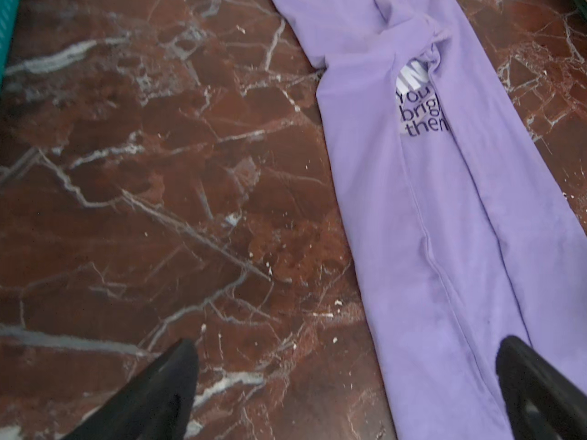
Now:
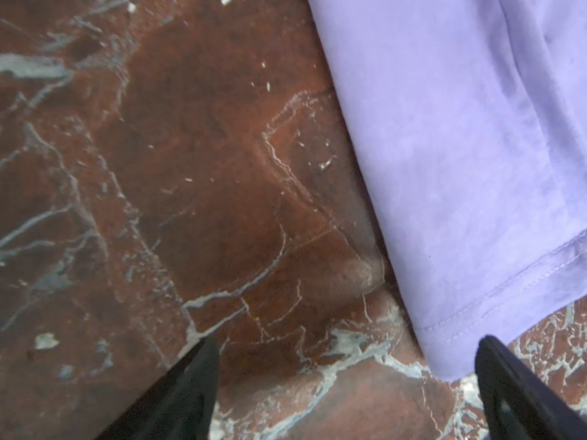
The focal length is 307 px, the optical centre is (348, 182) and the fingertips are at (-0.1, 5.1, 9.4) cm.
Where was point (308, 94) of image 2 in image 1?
[371, 390]
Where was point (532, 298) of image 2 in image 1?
out of view
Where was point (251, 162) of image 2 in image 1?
[340, 433]
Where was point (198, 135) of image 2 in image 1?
[316, 416]
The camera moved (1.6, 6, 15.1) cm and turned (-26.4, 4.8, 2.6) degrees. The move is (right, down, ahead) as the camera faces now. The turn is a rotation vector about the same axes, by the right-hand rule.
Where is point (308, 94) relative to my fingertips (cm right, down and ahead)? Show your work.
Match in image 1: (371, 390)
Lens distortion: small, but non-square pixels can throw off triangulation
Depth by eye ≈ 11.9 cm
Right of the camera ≈ -1.5 cm
Down from the camera ≈ -3.2 cm
From the fingertips = (right, down, depth) − fingertips = (-1.5, -3.2, 11.9) − (-0.1, 5.1, 9.4) = (-1.4, -8.3, 2.5) cm
Between the fingers? no
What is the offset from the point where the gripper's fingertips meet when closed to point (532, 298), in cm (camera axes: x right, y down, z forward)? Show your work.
Match in image 1: out of view, so can't triangulate
Depth by eye ≈ 13.2 cm
Right of the camera ≈ 8.0 cm
Down from the camera ≈ 4.7 cm
From the fingertips = (right, down, depth) − fingertips = (8.0, 4.7, 13.2) − (-0.1, 5.1, 9.4) = (8.1, -0.4, 3.8) cm
Between the fingers? no
